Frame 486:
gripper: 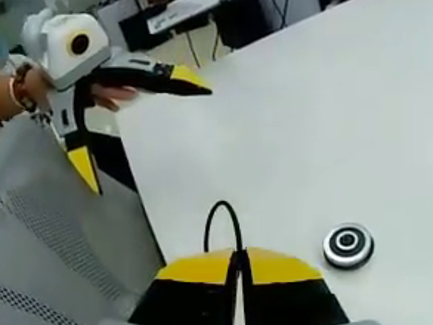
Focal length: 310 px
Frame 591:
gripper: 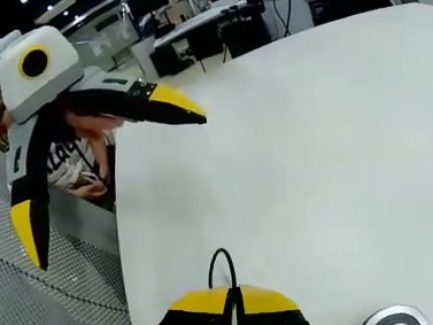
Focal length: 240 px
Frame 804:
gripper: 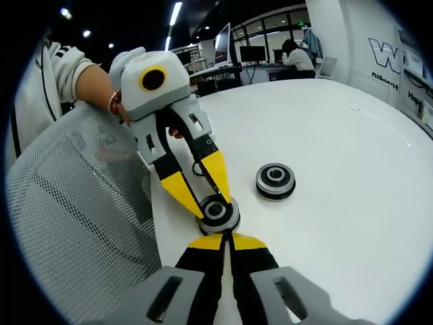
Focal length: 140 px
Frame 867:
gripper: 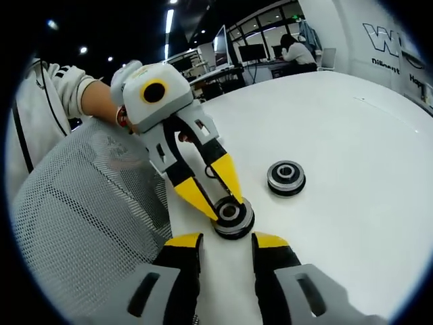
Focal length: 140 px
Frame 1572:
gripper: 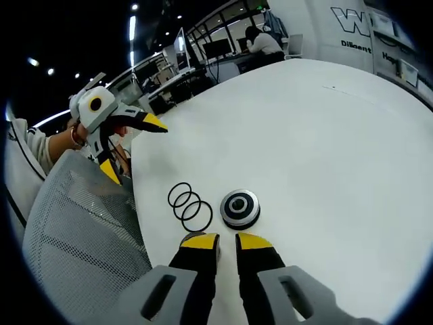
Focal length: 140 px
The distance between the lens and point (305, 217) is thirteen centimetres.
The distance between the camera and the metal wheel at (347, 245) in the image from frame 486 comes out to twenty-four centimetres.
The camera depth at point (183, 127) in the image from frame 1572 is thirty-eight centimetres.
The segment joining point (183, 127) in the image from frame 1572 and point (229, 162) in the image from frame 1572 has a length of twenty-two centimetres.
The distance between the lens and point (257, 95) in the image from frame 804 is forty-five centimetres.
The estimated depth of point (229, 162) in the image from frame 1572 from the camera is twenty-two centimetres.
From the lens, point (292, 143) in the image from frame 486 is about forty centimetres away.
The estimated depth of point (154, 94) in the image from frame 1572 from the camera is fifty-eight centimetres.
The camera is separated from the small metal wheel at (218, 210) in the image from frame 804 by thirteen centimetres.
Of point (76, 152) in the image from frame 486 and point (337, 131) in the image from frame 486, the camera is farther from point (337, 131) in the image from frame 486.
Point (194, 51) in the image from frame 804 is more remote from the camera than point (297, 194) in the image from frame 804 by three hundred forty-three centimetres.
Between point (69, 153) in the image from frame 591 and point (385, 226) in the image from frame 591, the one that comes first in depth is point (385, 226) in the image from frame 591.
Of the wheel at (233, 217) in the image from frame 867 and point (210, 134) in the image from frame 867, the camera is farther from point (210, 134) in the image from frame 867.
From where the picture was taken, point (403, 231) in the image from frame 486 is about twenty-five centimetres away.
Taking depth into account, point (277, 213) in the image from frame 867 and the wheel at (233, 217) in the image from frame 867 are five centimetres apart.
